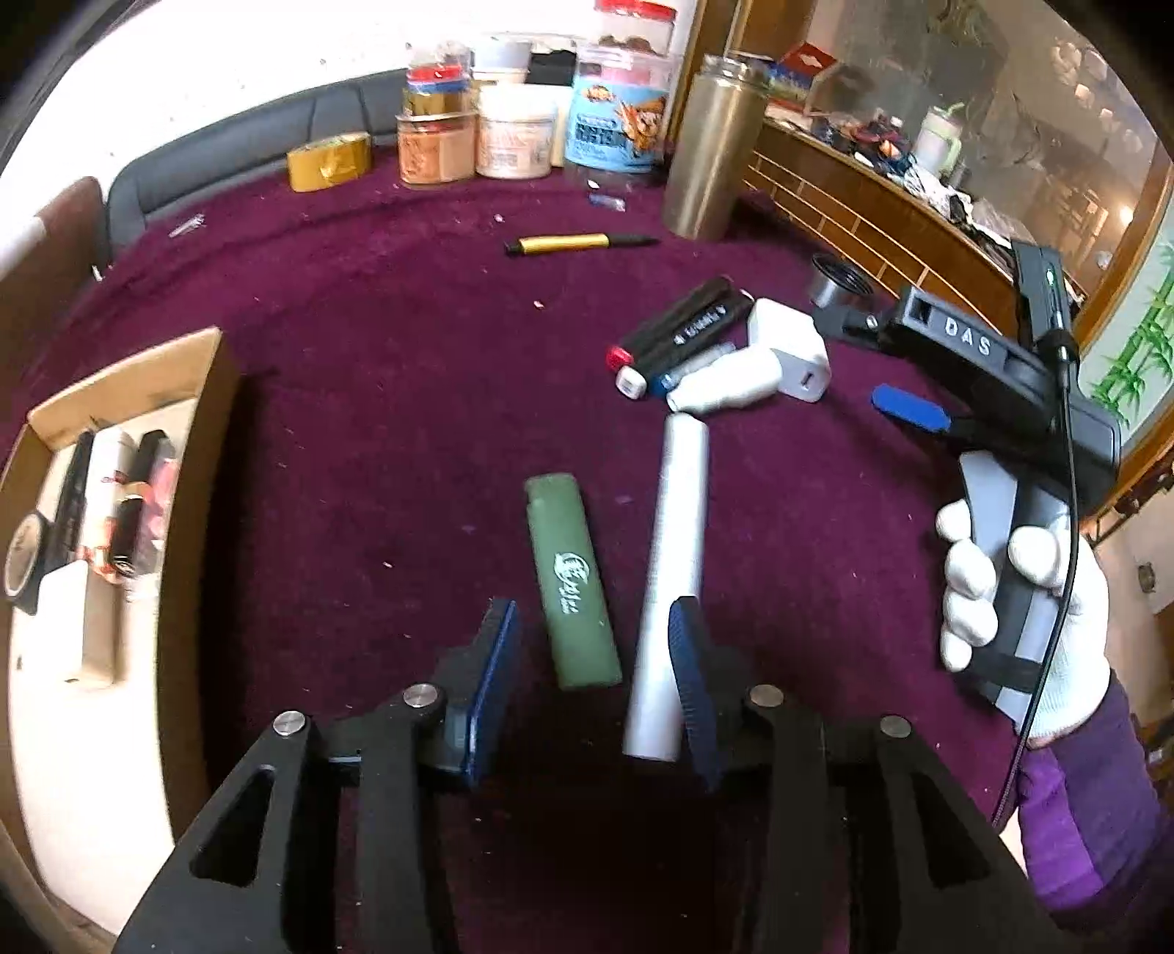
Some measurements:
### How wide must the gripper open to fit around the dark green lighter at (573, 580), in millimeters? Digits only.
20

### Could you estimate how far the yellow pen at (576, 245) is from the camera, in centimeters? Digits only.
28.9

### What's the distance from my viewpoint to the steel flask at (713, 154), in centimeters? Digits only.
27.2

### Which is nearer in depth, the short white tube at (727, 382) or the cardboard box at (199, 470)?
cardboard box

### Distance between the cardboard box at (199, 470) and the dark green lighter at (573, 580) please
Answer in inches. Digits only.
6.2

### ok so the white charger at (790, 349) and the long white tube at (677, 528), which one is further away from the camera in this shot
white charger

